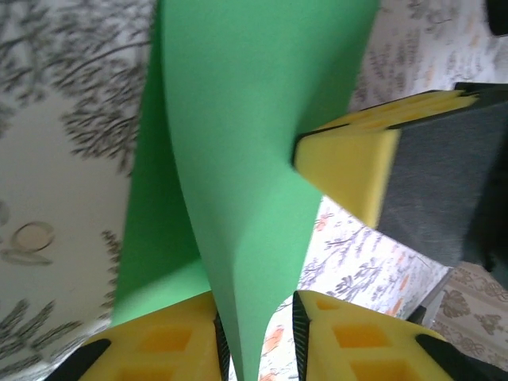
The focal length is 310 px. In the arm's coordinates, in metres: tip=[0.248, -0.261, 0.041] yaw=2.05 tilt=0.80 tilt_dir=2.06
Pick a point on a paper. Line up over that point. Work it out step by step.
Paper: pixel (254, 119)
Where the gripper would land: (212, 268)
Error right in the image ≈ 0.024 m
Error up in the image ≈ 0.047 m
Image right, in the arm's axes = (cos(yaw), sin(yaw)) = (cos(2.05), sin(2.05)) = (-0.461, 0.887)
Image up, in the arm's axes = (-sin(yaw), cos(yaw)) = (-0.887, -0.461)
Move = error right × image right + error up × image up = 0.024 × (-0.461, 0.887) + 0.047 × (-0.887, -0.461) = (-0.053, 0.000) m
Goal = tip + move = (0.248, -0.261) + (-0.053, 0.000) = (0.195, -0.261) m
Distance to move = √((-0.053)² + 0.000²) = 0.053 m
Lined up before the move (within 0.02 m)? 0.053 ≥ 0.02, so no
